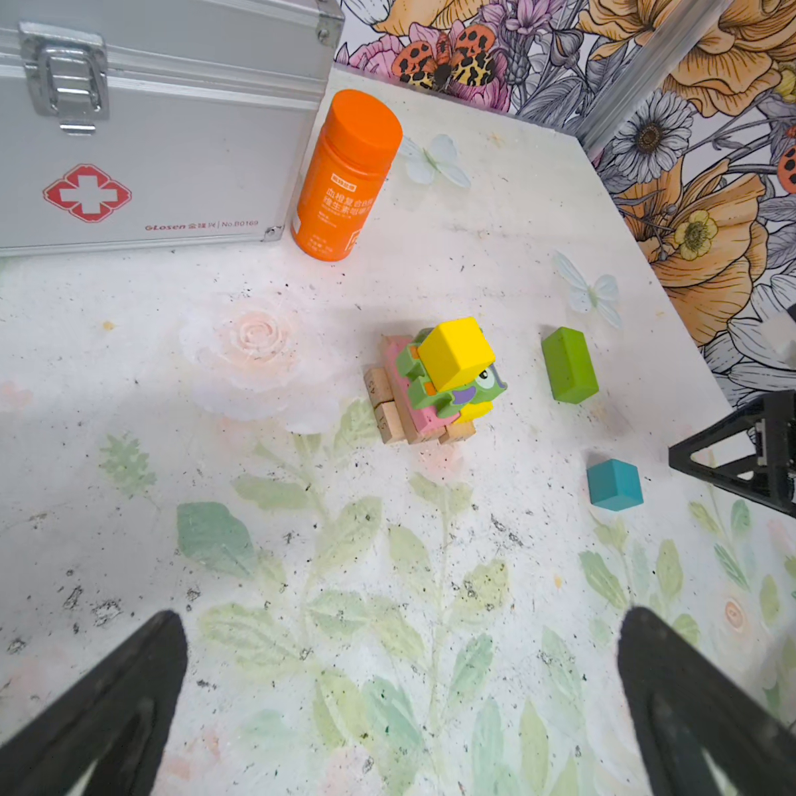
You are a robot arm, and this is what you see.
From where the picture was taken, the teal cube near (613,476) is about 374 mm away.
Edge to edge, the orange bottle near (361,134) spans 50 mm.
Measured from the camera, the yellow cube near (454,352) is 262 mm away.
